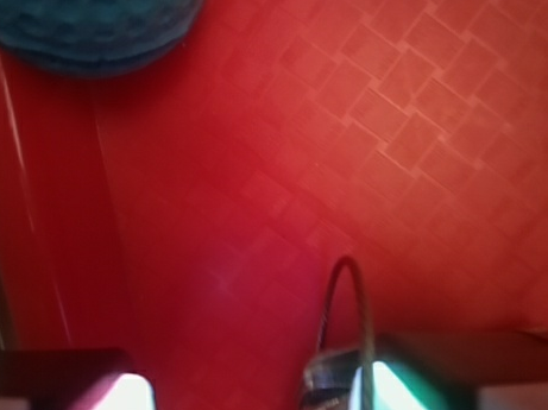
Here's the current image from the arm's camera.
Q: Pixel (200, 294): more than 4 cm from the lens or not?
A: yes
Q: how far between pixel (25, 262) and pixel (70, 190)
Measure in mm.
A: 16 mm
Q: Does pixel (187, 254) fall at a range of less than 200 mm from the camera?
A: yes
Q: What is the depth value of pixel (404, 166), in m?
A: 0.078 m
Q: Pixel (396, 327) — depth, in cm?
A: 8.2 cm
